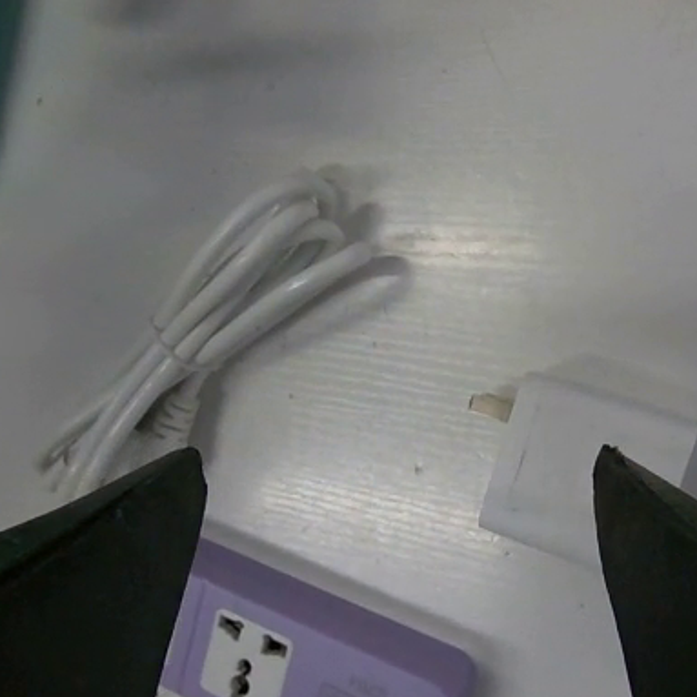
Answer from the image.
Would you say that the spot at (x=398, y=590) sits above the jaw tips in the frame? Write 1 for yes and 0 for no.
0

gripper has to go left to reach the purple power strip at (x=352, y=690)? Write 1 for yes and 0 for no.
1

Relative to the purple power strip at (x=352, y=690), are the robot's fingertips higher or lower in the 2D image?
higher

